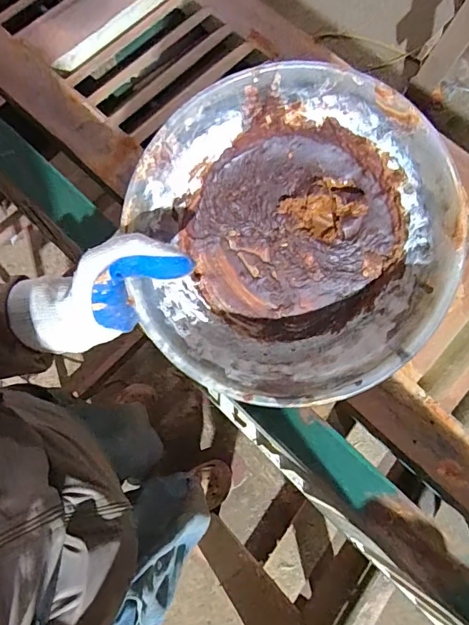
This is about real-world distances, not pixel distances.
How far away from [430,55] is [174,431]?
143.9cm

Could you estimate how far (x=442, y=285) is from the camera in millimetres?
282

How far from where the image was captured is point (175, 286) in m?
0.34

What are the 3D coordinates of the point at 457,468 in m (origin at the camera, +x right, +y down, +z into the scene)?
(0.222, 0.155, 0.438)

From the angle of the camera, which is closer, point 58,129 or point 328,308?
point 328,308

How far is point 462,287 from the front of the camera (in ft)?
1.62

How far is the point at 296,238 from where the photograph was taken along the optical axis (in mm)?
343

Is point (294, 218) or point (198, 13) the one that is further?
point (198, 13)

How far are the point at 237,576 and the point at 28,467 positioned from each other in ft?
2.38

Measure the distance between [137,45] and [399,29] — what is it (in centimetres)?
160.6

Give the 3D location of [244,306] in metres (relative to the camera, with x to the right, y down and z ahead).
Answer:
(0.008, -0.005, 0.362)

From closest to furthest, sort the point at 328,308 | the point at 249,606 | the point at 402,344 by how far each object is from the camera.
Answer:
the point at 402,344 < the point at 328,308 < the point at 249,606

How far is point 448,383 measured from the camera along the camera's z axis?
46.7 cm

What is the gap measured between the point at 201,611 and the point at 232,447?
0.42 meters

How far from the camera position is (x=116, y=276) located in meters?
0.28

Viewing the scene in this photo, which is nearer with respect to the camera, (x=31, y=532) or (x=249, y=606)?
(x=31, y=532)

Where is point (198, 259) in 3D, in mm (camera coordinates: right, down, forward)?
(-29, -43, 361)

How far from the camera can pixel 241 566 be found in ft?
2.98

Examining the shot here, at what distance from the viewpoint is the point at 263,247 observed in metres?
0.35

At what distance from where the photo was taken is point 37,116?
1.771ft

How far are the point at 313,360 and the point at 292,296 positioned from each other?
54 mm

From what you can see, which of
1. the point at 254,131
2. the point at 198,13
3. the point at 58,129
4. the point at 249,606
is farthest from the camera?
the point at 249,606

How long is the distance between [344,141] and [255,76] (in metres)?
0.09
